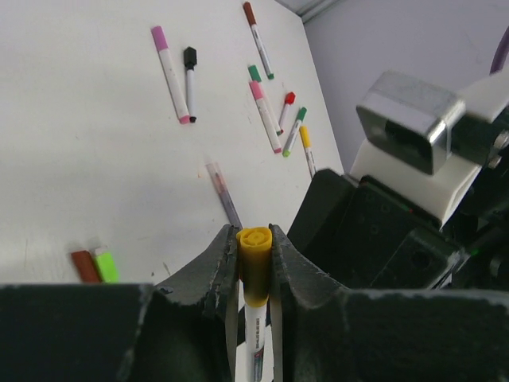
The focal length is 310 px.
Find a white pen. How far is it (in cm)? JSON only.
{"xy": [179, 101], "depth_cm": 37.3}
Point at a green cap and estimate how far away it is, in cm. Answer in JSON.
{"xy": [255, 76], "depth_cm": 51.1}
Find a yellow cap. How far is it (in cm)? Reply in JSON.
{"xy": [255, 240], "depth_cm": 11.7}
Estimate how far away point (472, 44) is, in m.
0.57
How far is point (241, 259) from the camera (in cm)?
11.8
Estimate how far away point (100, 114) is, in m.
0.30
